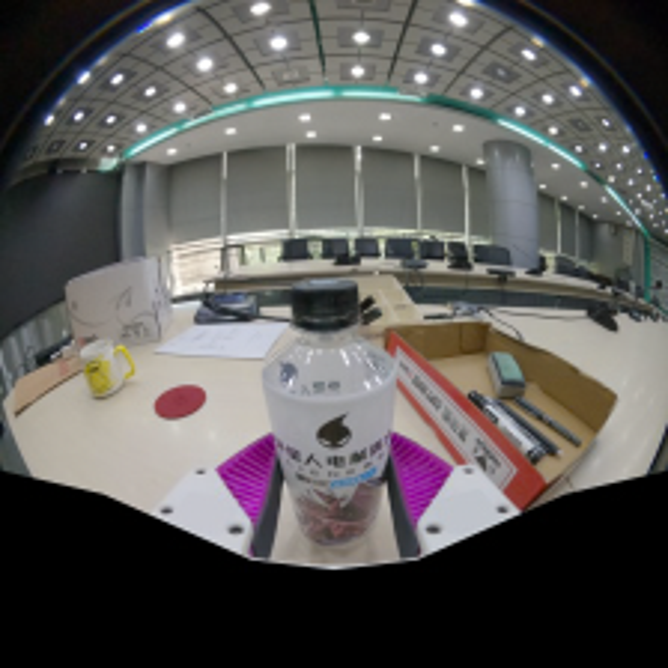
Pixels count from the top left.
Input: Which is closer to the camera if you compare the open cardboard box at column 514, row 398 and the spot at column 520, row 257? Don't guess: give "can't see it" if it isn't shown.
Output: the open cardboard box at column 514, row 398
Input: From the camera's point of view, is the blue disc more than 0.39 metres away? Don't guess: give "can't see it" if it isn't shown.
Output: can't see it
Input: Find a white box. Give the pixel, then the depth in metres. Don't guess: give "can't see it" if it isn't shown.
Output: column 117, row 296, 0.5 metres
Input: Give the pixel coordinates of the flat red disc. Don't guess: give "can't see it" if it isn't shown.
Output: column 180, row 401
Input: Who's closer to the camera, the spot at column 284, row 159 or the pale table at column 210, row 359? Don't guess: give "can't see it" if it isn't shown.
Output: the pale table at column 210, row 359
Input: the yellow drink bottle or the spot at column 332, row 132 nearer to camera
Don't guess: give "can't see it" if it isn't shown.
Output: can't see it
